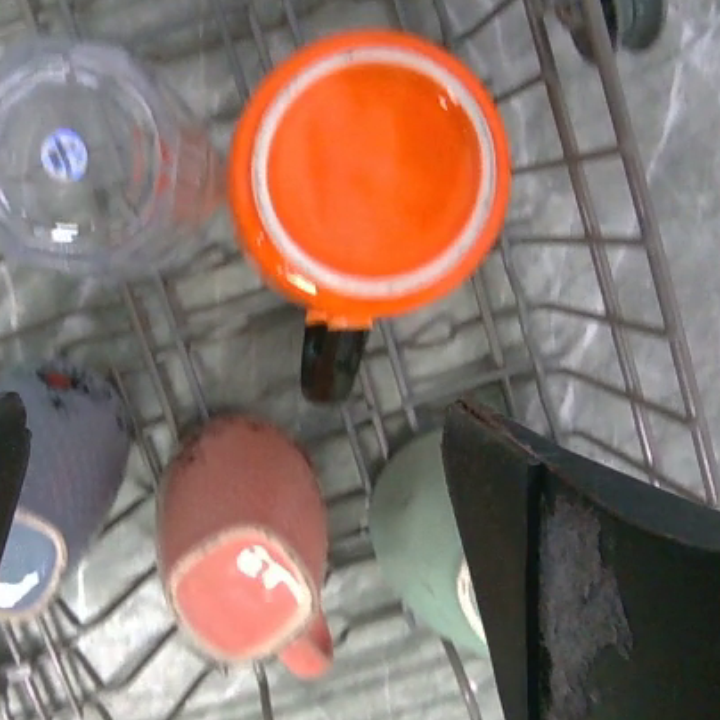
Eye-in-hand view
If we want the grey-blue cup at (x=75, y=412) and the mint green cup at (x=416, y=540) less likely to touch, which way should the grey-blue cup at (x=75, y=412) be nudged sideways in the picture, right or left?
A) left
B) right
A
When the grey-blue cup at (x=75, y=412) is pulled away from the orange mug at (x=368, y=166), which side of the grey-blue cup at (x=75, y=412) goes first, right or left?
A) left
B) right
A
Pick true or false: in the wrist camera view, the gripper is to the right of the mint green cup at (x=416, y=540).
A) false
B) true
A
